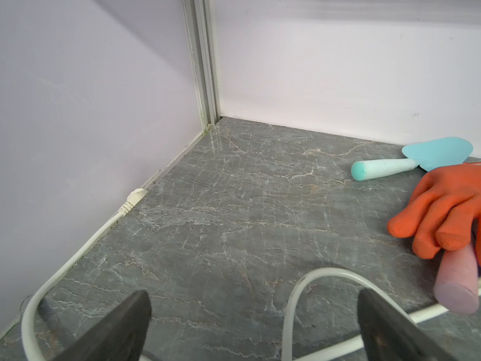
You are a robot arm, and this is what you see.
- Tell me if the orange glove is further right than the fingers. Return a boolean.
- true
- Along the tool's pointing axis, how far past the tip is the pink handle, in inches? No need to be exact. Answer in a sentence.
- The forward offset of the pink handle from the gripper's fingertips along the approach axis is 2 inches.
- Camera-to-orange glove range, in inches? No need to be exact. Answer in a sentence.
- From the viewpoint of this photo, the orange glove is 9 inches away.
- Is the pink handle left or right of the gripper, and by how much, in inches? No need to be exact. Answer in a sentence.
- The left-right offset of the pink handle with respect to the end effector is 6 inches right.
